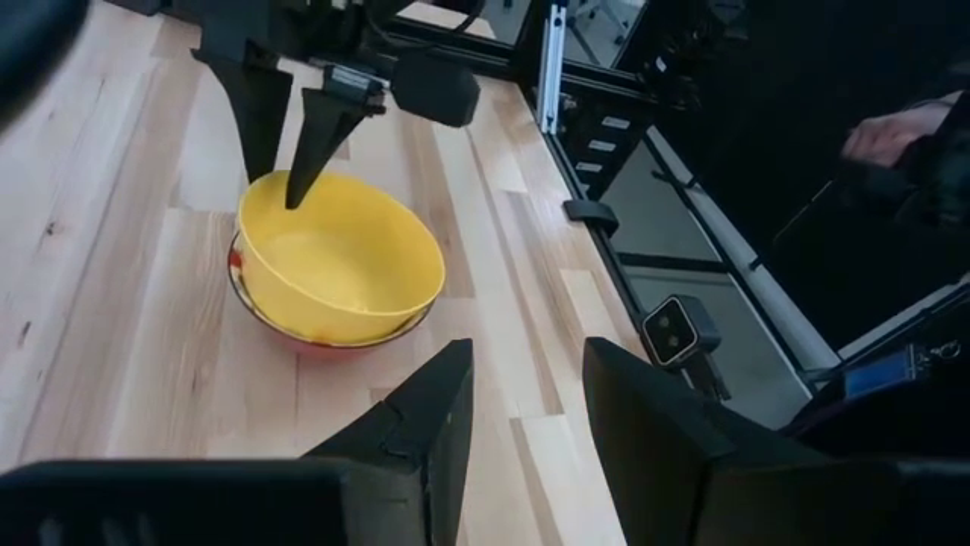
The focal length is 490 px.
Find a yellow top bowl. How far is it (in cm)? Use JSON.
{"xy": [341, 255], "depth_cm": 32.8}
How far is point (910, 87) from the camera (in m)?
1.664
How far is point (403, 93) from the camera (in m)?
0.240
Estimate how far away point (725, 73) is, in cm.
232.9
